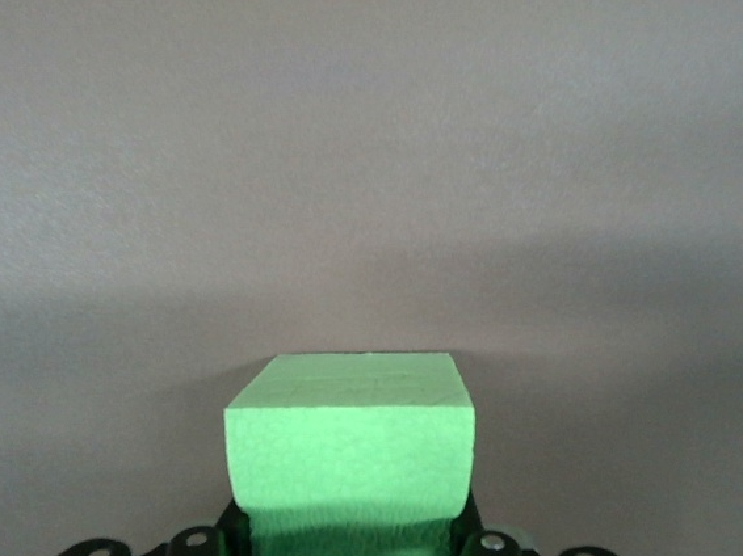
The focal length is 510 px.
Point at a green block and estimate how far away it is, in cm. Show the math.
Location: (349, 447)
Opposite edges: (233, 491), (467, 491)
Apparent size = 467 − 233 = 234 px
Actual size ≈ 5.7 cm
Depth = focal length × actual size / apparent size = 510 × 5.7 / 234 = 12.4 cm
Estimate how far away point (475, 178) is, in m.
0.178
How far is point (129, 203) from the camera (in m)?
0.166
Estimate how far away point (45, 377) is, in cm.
17.2
